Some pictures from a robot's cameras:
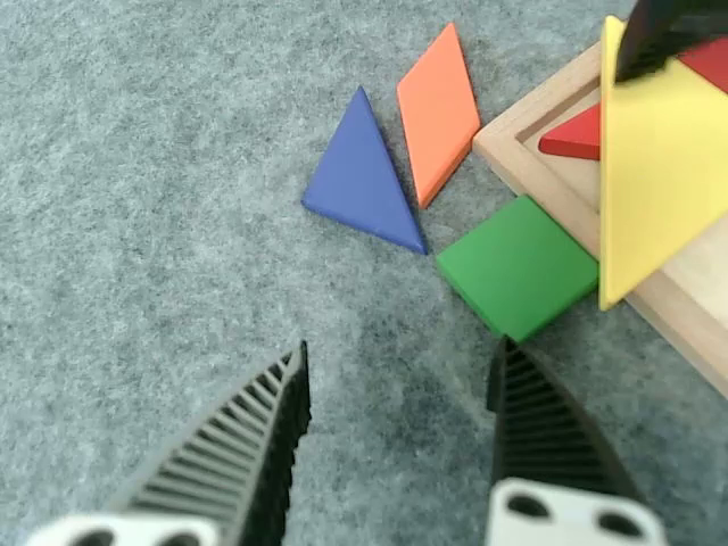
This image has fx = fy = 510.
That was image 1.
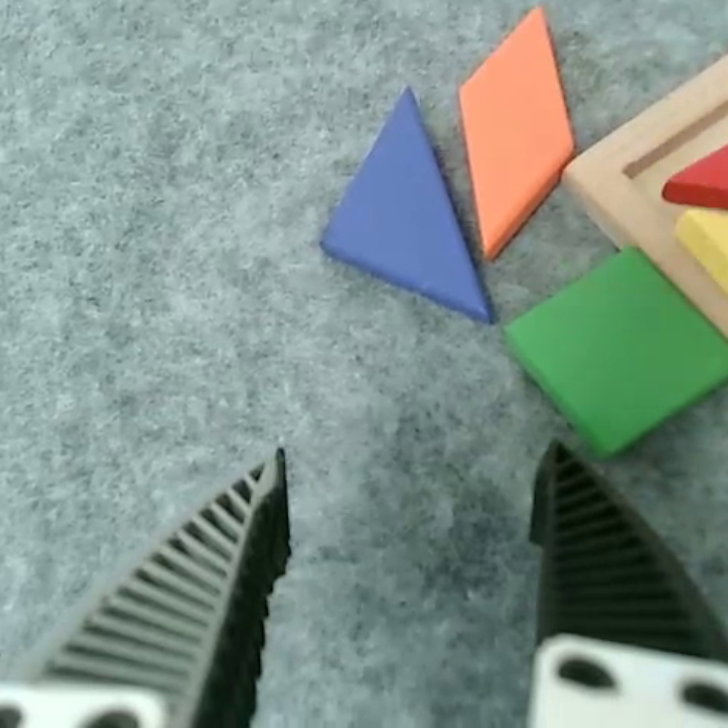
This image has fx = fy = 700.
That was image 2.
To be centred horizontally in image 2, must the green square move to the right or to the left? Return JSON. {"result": "left"}
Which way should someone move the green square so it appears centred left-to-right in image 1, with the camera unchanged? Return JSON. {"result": "left"}
